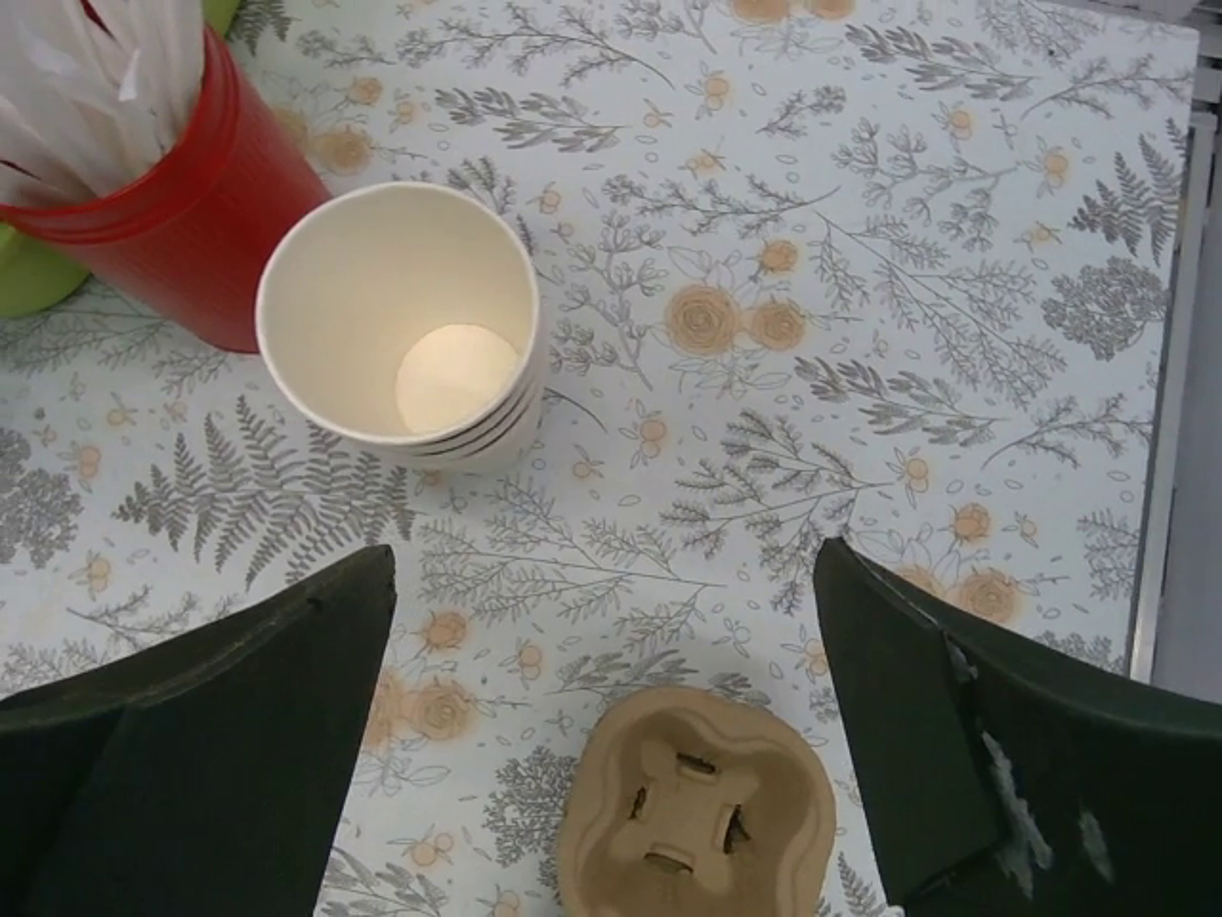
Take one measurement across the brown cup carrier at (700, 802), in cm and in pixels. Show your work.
Actual size ~ 10.7 cm
Opposite edges: (568, 802), (833, 802)
Size in the image = 833 - 568 = 265 px
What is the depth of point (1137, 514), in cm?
38.5
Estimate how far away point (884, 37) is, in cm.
42.8
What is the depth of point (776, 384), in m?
0.396
